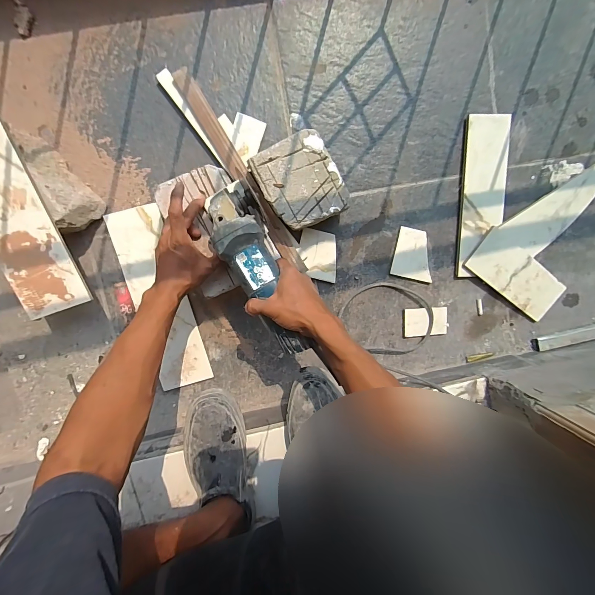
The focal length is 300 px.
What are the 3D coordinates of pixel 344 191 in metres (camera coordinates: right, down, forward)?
(0.079, -0.176, 0.501)

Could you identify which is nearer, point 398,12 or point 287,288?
point 287,288

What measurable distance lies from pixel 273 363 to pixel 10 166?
1.677 ft

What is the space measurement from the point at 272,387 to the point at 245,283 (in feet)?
0.892

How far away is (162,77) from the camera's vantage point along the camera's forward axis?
0.498 meters

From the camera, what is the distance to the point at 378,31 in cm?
53.5

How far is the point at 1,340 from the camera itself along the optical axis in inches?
21.58

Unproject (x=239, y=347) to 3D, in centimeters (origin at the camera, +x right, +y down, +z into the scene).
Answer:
(-11.5, 9.8, 59.0)

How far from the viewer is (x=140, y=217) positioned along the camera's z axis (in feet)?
1.747

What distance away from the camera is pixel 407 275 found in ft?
1.960

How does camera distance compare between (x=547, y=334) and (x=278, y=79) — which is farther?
(x=547, y=334)

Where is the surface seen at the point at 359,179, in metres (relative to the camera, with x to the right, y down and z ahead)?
(0.117, -0.223, 0.567)

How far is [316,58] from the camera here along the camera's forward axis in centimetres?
53.0

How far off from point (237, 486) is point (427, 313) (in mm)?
464

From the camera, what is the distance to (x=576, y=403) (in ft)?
1.486

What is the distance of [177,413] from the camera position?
59.3 centimetres

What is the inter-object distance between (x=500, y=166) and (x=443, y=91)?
0.588ft

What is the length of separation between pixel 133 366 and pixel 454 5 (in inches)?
31.17

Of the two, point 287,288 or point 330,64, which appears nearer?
point 287,288

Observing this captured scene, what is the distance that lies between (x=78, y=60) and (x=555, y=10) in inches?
33.67

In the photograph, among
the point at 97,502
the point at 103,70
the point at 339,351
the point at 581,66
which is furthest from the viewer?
the point at 581,66

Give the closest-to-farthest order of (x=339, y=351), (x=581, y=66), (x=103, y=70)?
(x=339, y=351) < (x=103, y=70) < (x=581, y=66)

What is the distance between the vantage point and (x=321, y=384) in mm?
518
